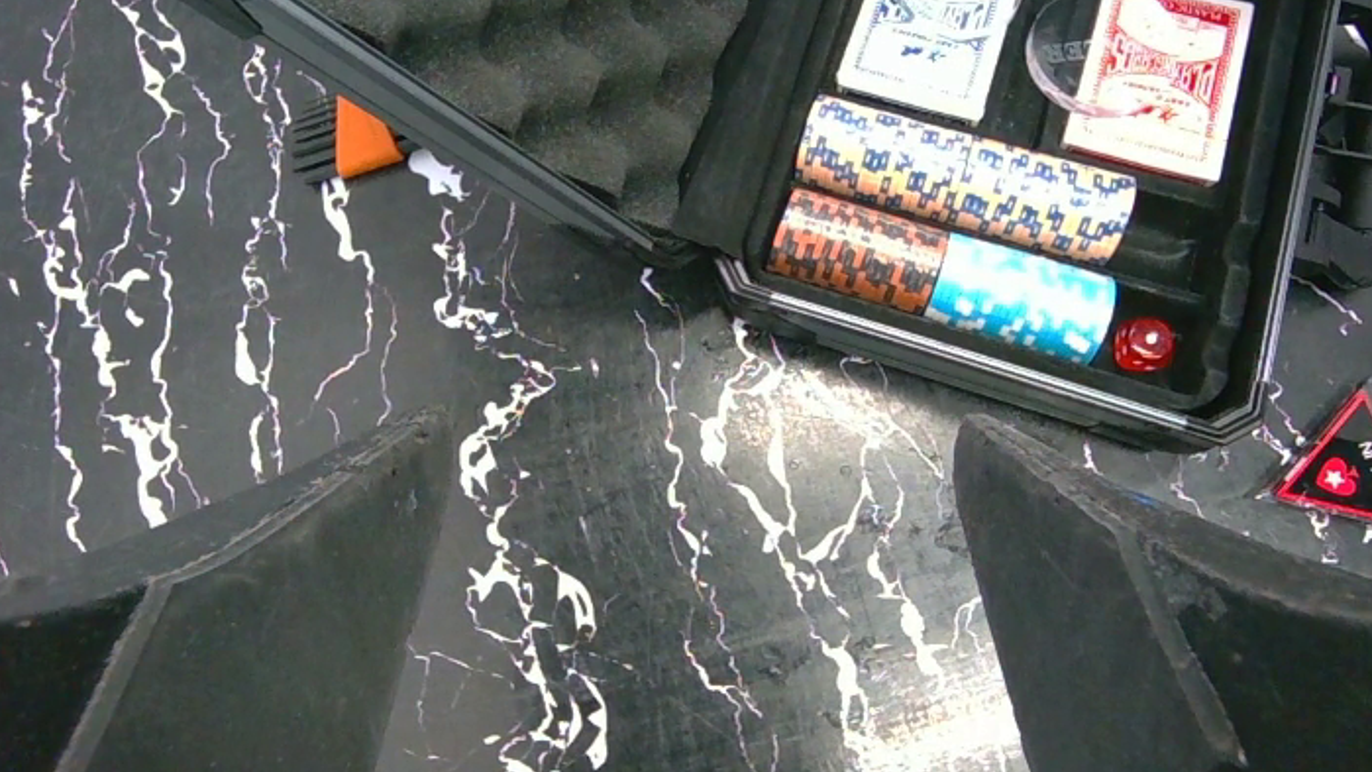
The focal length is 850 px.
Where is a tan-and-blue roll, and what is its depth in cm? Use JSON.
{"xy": [1019, 197], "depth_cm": 34.4}
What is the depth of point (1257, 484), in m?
0.35
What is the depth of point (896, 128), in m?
0.35
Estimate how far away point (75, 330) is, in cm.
40.9
